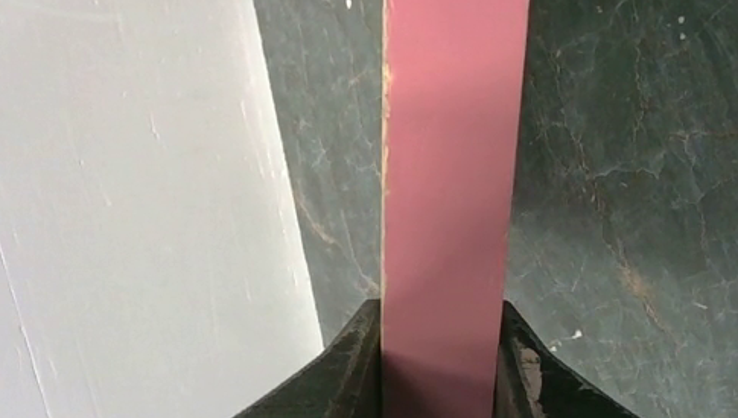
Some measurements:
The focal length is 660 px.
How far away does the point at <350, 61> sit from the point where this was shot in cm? 50.7
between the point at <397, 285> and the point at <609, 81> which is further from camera point at <609, 81>
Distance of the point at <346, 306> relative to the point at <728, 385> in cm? 35.6
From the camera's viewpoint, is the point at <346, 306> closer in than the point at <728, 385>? no
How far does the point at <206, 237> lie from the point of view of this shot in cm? 62.3
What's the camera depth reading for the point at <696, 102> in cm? 28.6
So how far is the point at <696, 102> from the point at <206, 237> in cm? 45.4
